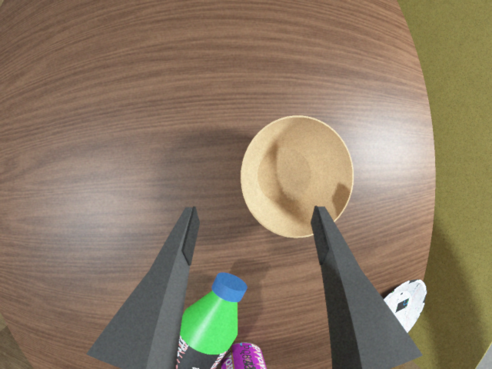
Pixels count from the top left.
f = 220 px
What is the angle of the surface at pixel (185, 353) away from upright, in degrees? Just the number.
58

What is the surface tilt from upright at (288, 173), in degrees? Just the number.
90

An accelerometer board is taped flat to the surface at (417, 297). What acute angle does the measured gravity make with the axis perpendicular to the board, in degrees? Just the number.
28

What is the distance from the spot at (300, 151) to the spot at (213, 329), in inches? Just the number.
7.3

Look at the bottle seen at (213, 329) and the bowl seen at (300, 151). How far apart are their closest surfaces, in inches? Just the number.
2.4

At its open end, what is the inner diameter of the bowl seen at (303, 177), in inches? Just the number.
3.7

